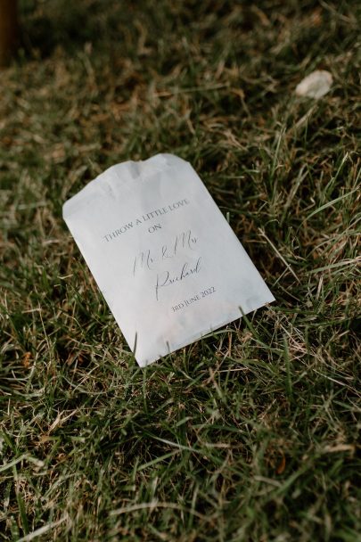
Do you think the spot at 158,57 or the spot at 96,354 is closer to the camera?

spot at 96,354

What is the depth value of the confetti envelope seen at 163,254 in metres? Just the number.

0.551

How far from the camera would you say the spot at 313,137 is in metres? Just the number.

0.599

